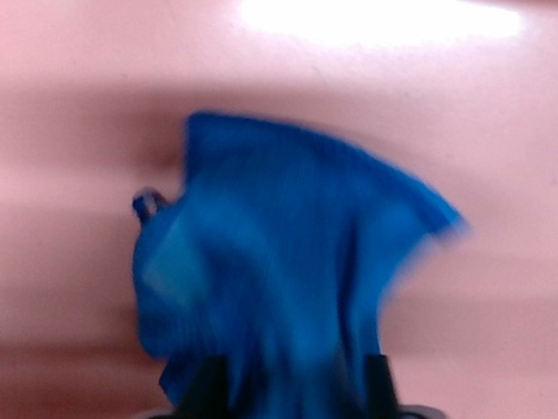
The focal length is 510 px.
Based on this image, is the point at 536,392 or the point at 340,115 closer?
the point at 340,115

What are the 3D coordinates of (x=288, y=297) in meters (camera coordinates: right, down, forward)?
(0.003, 0.025, 0.147)

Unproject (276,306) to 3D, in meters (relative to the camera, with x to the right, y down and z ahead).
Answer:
(0.000, 0.028, 0.147)

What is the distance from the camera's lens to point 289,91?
0.180m

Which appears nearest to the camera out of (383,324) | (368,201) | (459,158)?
(368,201)

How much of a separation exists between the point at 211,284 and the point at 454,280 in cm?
10.0

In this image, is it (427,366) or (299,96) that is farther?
(427,366)

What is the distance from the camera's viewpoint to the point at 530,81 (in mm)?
174

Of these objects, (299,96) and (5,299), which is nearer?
(299,96)

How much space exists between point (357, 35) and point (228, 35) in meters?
0.045

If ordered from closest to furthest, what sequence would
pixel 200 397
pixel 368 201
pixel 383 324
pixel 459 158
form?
pixel 200 397 → pixel 368 201 → pixel 459 158 → pixel 383 324

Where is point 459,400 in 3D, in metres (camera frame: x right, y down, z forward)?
(0.079, 0.083, 0.213)

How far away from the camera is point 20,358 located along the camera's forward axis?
0.217 metres

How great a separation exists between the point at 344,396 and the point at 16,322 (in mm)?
140

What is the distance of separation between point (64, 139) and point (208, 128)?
0.189ft

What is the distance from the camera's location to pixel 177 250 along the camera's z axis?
158 millimetres

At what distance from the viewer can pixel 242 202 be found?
0.508ft

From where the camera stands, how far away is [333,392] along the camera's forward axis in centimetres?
14.6

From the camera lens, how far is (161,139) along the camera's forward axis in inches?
7.40

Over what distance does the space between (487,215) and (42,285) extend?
0.176 meters

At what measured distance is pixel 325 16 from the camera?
0.172m

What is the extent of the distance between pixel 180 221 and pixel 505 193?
0.397ft

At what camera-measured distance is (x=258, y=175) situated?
15.9 cm
